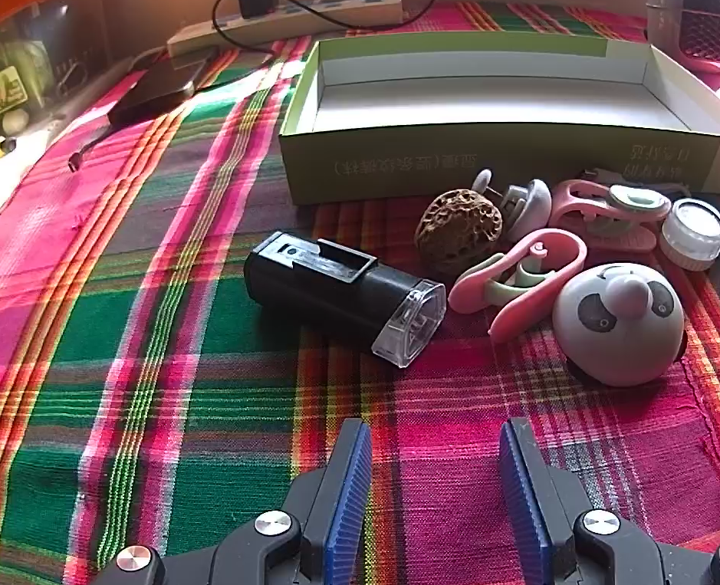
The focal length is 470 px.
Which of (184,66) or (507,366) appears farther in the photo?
(184,66)

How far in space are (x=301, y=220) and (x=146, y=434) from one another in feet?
0.360

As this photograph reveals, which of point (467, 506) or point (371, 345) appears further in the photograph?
point (371, 345)

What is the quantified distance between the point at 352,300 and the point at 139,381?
84 millimetres

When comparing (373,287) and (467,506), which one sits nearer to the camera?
(467,506)

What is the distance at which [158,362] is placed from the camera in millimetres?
160

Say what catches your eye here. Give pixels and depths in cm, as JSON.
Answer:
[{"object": "black torch", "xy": [343, 295], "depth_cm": 14.1}]

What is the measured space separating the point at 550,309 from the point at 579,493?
0.238 feet

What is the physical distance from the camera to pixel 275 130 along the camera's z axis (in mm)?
270

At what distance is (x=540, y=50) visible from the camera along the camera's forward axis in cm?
27.8

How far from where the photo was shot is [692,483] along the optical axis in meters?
0.101

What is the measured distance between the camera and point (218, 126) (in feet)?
0.953

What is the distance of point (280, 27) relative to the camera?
0.434m

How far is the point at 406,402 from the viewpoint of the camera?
0.136 metres

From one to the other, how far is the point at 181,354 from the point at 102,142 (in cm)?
24.5

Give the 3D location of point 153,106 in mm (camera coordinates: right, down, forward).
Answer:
(-165, -144, 326)

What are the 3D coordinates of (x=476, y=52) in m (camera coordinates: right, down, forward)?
(0.073, -0.164, 0.284)

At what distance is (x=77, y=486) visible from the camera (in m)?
0.127
